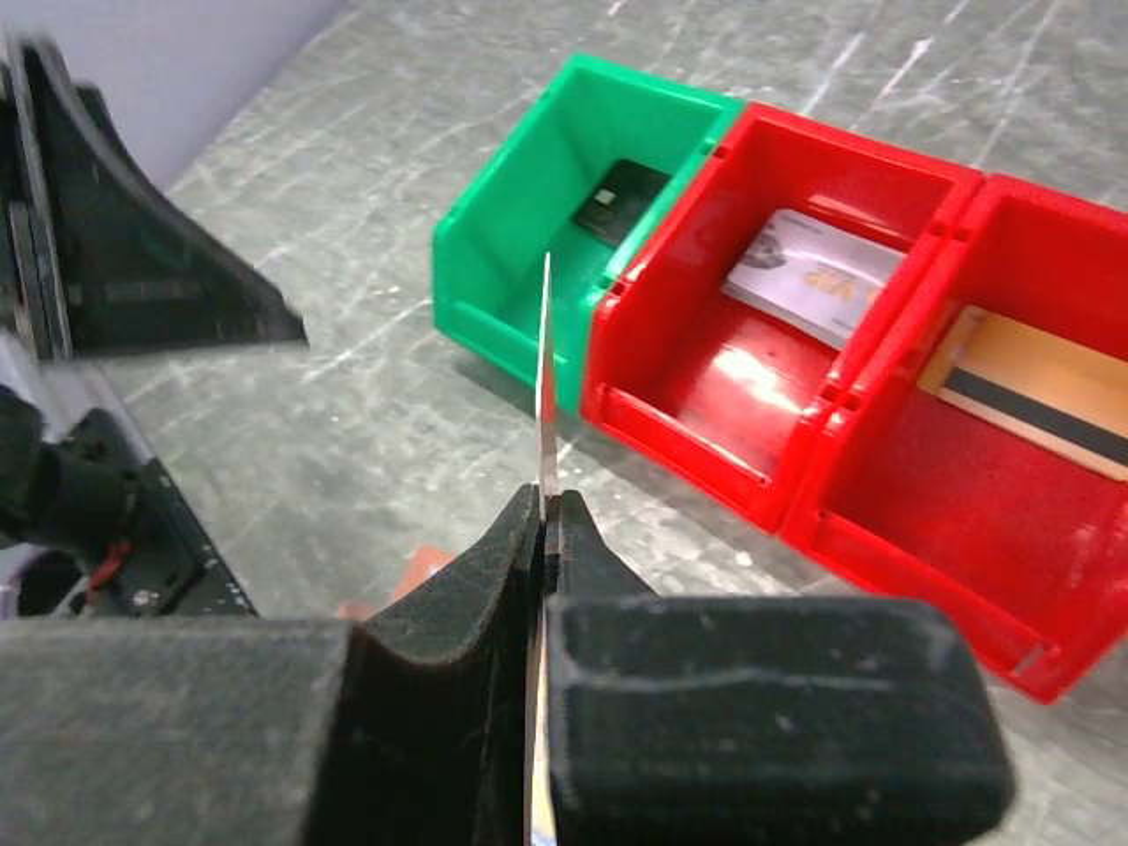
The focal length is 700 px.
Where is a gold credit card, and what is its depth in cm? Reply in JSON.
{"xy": [1047, 388], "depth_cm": 32.2}
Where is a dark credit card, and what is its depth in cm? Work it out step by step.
Position in the image: (628, 185)
Opposite edges: (594, 233), (646, 166)
Span in the image = √((646 - 594)² + (233 - 166)²) = 85 px
Physical span ≈ 5.6 cm
Distance = focal length · physical span / span in the image = 700 · 5.6 / 85 = 46.1 cm
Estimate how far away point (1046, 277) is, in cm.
30.7
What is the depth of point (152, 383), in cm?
54.9
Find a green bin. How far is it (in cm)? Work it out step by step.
Position in the image: (605, 113)
Opposite edges: (486, 356), (640, 73)
Span in the image = √((640 - 486)² + (356 - 73)²) = 322 px
Physical span ≈ 18.3 cm
Distance = focal length · physical span / span in the image = 700 · 18.3 / 322 = 39.8 cm
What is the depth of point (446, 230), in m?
0.392
